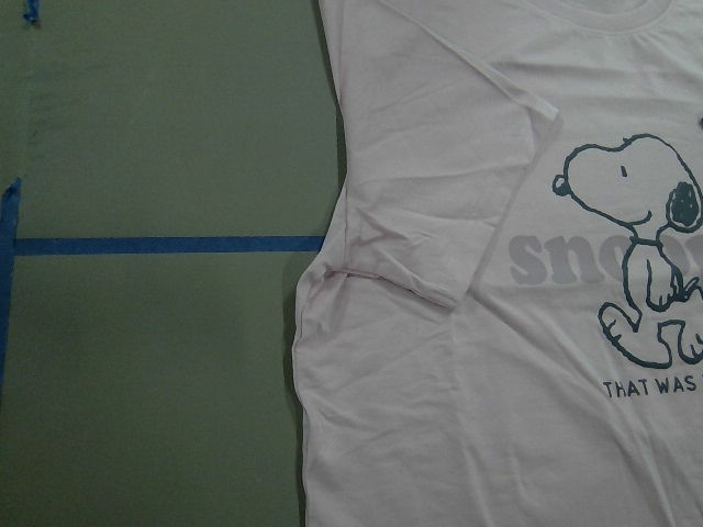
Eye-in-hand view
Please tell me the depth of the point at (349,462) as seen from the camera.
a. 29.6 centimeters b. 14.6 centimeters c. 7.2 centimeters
a
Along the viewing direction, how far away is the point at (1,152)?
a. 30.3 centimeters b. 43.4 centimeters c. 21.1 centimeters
a
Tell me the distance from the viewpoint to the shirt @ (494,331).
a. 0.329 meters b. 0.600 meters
a
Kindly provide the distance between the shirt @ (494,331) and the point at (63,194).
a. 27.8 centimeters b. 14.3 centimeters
a
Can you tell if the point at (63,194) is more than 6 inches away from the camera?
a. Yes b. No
a
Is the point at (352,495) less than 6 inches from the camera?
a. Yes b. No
b
